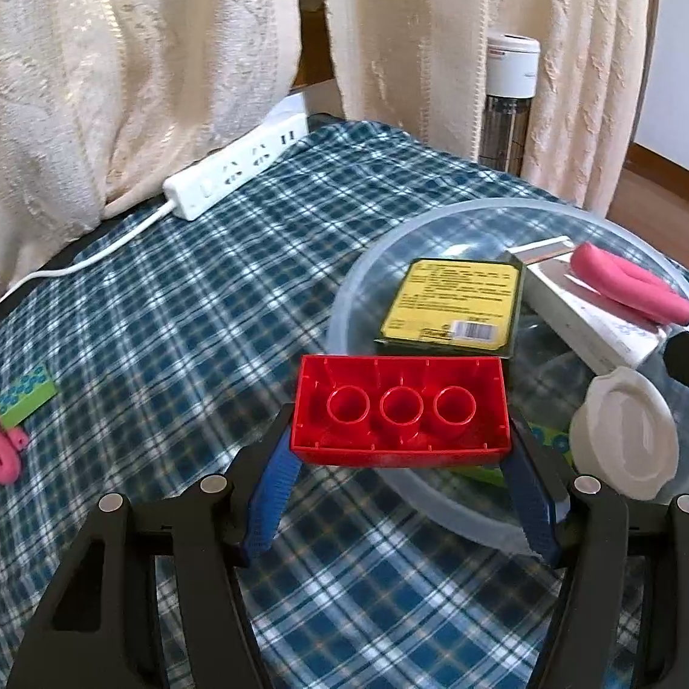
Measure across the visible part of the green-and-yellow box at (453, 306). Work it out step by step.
Physical span ≈ 6.3 cm
Endpoints: (392, 300), (518, 314)
Span in the image = √((518 - 392)² + (314 - 300)²) = 127 px
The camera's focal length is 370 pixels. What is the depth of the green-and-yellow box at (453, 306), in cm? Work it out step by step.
Distance from the camera = focal length · physical span / span in the image = 370 · 6.3 / 127 = 18.4 cm
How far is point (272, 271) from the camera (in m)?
0.258
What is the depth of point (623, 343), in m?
0.169
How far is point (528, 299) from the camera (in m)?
0.207
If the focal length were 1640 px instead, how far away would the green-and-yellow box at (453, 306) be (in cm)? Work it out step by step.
Distance from the camera = focal length · physical span / span in the image = 1640 · 6.3 / 127 = 81.4 cm
